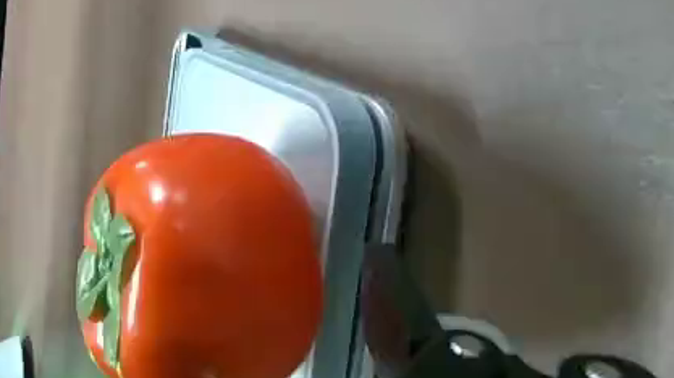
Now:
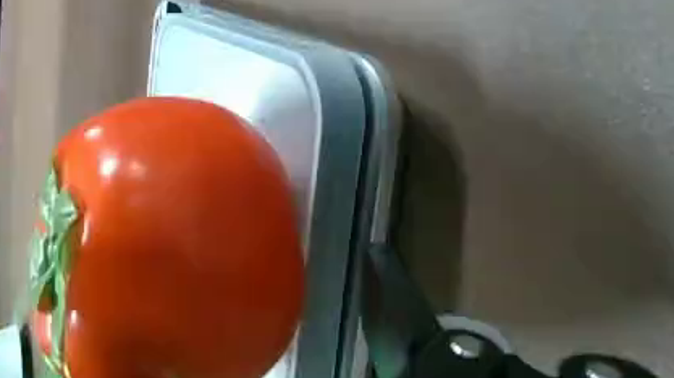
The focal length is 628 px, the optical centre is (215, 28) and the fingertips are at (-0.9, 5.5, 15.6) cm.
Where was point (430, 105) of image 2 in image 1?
[432, 143]
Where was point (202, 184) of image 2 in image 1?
[237, 211]
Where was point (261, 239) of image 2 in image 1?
[287, 259]
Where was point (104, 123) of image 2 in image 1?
[150, 157]
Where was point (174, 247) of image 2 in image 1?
[213, 265]
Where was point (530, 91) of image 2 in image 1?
[519, 136]
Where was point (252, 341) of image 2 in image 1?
[279, 347]
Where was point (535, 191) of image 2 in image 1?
[524, 222]
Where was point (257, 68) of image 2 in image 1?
[278, 106]
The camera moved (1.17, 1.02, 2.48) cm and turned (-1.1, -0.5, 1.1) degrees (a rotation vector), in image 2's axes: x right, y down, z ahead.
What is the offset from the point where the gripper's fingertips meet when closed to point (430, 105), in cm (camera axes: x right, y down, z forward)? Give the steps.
Same point in image 1: (432, 143)
Lens distortion: small
Without the rotation = (432, 143) rotated by (1.1, 0.5, -1.1) degrees = (439, 127)
Parallax in y = 127 − 105 = 22 px
Pixels from centre = 127 − 28 = 99 px
Depth = (focal length × move down − pixels from centre × move ahead) ÷ parallax = (628 × 1.02 − 99 × 2.48) ÷ 22 = (640.56 − 245.52) ÷ 22 = 395.04 ÷ 22 = 18.0 cm
Right of the camera = (x − centre x) × depth ÷ focal length = (430 − 215) × 18.0 ÷ 628 = 6.2 cm
Down from the camera = (y − centre y) × depth ÷ focal length = (105 − 28) × 18.0 ÷ 628 = 2.2 cm
From the fingertips = (right, down, depth) − fingertips = (6.2, 2.2, 18.0) − (-0.9, 5.5, 15.6) = (7.1, -3.3, 2.4) cm
Would the fingertips close on that exact spot? no
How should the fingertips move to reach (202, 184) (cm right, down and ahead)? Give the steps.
Same point in image 1: (237, 211)
Lens distortion: small
Without the rotation = (237, 211) rotated by (1.1, 0.5, -1.1) degrees = (246, 198)
Parallax in x = 246 − 202 = 44 px
Pixels from centre = 246 − 215 = 31 px
Depth = (focal length × move right − pixels from centre × move ahead) ÷ parallax = (628 × 1.17 − 31 × 2.48) ÷ 44 = (734.76 − 76.88) ÷ 44 = 657.88 ÷ 44 = 15.0 cm
Right of the camera = (x − centre x) × depth ÷ focal length = (202 − 215) × 15.0 ÷ 628 = -0.3 cm
Down from the camera = (y − centre y) × depth ÷ focal length = (184 − 28) × 15.0 ÷ 628 = 3.7 cm
From the fingertips = (right, down, depth) − fingertips = (-0.3, 3.7, 15.0) − (-0.9, 5.5, 15.6) = (0.6, -1.8, -0.6) cm
Would the fingertips close on that exact spot? maybe
